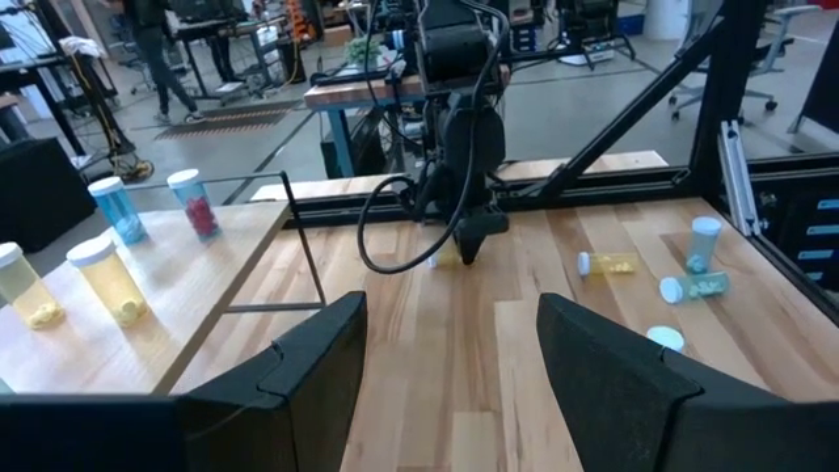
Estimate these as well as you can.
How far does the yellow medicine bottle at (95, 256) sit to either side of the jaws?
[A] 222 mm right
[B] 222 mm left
B
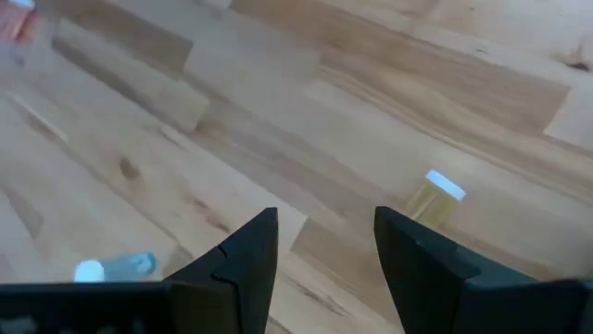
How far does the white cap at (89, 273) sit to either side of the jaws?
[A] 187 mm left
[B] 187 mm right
A
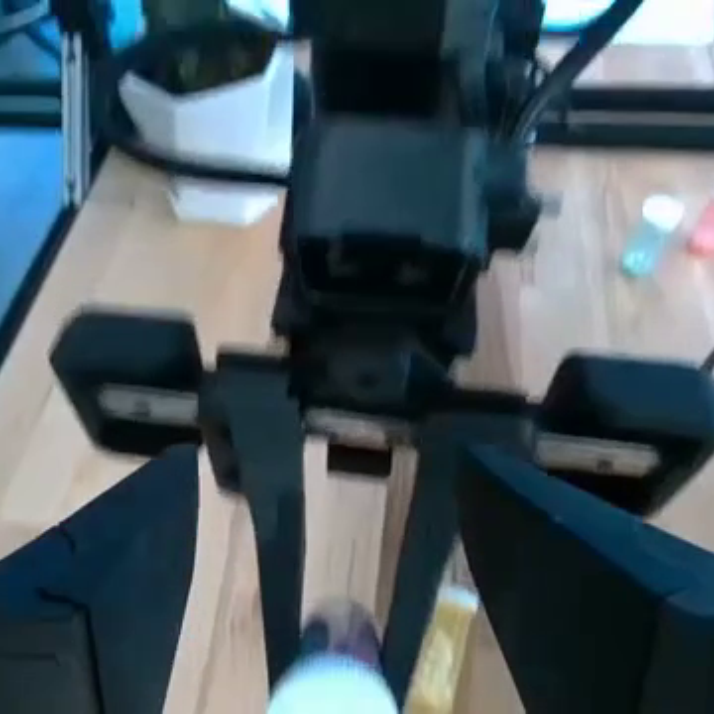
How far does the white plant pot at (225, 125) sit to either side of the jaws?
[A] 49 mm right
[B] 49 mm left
B
